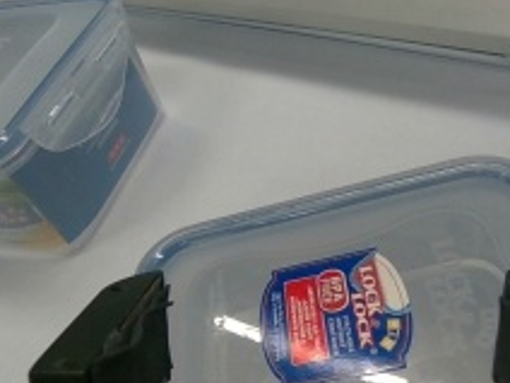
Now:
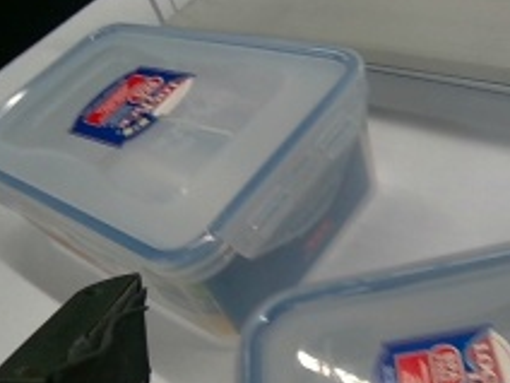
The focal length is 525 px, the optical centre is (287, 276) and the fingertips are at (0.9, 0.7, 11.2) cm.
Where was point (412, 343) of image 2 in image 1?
[301, 270]
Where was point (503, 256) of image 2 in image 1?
[393, 186]
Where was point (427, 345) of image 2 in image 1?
[315, 271]
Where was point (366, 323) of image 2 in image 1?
[259, 255]
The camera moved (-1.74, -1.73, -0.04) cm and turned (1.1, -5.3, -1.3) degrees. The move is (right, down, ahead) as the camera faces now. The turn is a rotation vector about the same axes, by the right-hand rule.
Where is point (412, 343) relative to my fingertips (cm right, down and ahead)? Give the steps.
Match in image 1: (301, 270)
Lens distortion: small
Corrected for the turn = (301, 270) rotated by (-1.1, 5.3, 1.3) degrees = (350, 281)
Parallax in x = 350 - 412 = -62 px
Pixels from centre = 350 - 287 = 63 px
Depth = (focal length * move right - pixels from centre * move ahead) / parallax = (525 * (-1.74) - 63 * (-0.04)) / (-62) = (-913.5 - (-2.52)) / (-62) = -910.98 / (-62) = 14.7 cm
Right of the camera = (x - centre x) * depth / focal length = (412 - 287) * 14.7 / 525 = 3.5 cm
Down from the camera = (y - centre y) * depth / focal length = (343 - 276) * 14.7 / 525 = 1.9 cm
Offset = (right, down, depth) - fingertips = (3.5, 1.9, 14.7) - (0.9, 0.7, 11.2) = (2.6, 1.2, 3.5) cm
Would the fingertips close on that exact spot? no
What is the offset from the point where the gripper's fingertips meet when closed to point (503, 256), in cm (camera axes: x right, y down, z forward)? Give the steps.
Match in image 1: (393, 186)
Lens distortion: small
Corrected for the turn = (393, 186) rotated by (-1.1, 5.3, 1.3) degrees = (446, 197)
Parallax in y = 197 - 256 = -59 px
Pixels from centre = 197 - 276 = -79 px
Depth = (focal length * move down - pixels from centre * move ahead) / parallax = (525 * (-1.73) - (-79) * (-0.04)) / (-59) = (-908.25 - 3.16) / (-59) = -911.41 / (-59) = 15.4 cm
Right of the camera = (x - centre x) * depth / focal length = (503 - 287) * 15.4 / 525 = 6.3 cm
Down from the camera = (y - centre y) * depth / focal length = (256 - 276) * 15.4 / 525 = -0.6 cm
Offset = (right, down, depth) - fingertips = (6.3, -0.6, 15.4) - (0.9, 0.7, 11.2) = (5.4, -1.3, 4.2) cm
Would the fingertips close on that exact spot? no
